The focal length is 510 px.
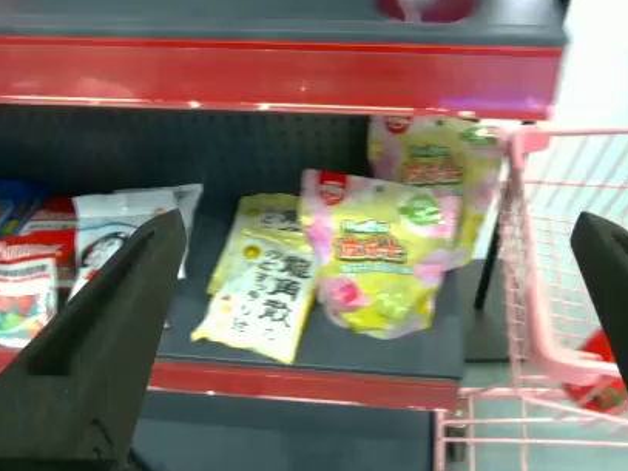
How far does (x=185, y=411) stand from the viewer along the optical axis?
3.277 feet

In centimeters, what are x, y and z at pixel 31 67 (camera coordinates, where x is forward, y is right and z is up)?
(32.8, -17.8, 10.6)

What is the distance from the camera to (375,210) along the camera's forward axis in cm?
54.5

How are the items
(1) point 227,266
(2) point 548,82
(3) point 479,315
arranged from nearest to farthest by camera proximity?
1. (2) point 548,82
2. (1) point 227,266
3. (3) point 479,315

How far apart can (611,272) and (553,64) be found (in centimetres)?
22.4

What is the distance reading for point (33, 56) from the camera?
32.4 cm

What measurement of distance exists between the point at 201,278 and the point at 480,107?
0.51 meters

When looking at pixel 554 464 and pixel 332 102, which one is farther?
pixel 554 464

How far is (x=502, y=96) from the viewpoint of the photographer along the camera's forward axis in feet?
0.97

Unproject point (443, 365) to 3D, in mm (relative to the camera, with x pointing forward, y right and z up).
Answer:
(598, 156, -156)

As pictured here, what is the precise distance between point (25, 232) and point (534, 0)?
734mm

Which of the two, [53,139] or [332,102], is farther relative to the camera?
[53,139]

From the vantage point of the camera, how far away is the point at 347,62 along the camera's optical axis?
0.982 ft

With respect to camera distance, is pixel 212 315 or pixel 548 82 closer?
pixel 548 82

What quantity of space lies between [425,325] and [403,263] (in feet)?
0.39

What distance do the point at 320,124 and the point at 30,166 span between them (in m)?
0.49

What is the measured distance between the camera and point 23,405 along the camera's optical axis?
71 mm

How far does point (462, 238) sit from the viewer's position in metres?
0.67

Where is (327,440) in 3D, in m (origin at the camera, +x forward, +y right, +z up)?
(0.945, 0.026, -0.388)

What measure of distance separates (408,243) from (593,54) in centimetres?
215.5

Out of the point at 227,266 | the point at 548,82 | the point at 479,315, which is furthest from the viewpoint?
the point at 479,315

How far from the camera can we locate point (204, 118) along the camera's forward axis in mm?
720

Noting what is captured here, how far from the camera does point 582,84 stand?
2059mm
